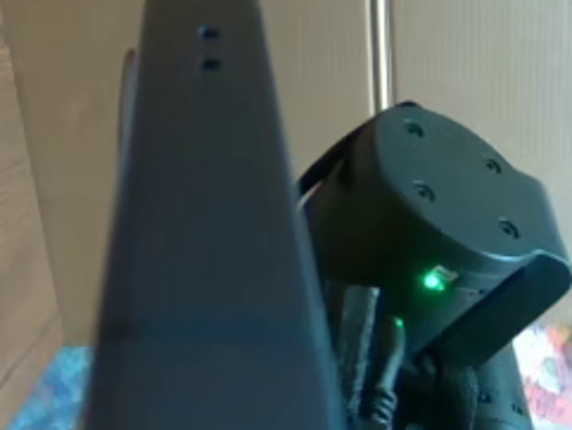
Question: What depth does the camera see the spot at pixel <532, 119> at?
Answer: 37.8 in, roughly.

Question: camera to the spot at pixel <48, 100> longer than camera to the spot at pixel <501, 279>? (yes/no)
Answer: yes

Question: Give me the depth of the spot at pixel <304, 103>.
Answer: About 37.5 in from the camera.

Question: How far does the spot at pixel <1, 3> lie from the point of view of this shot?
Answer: Roughly 35.6 in from the viewpoint.

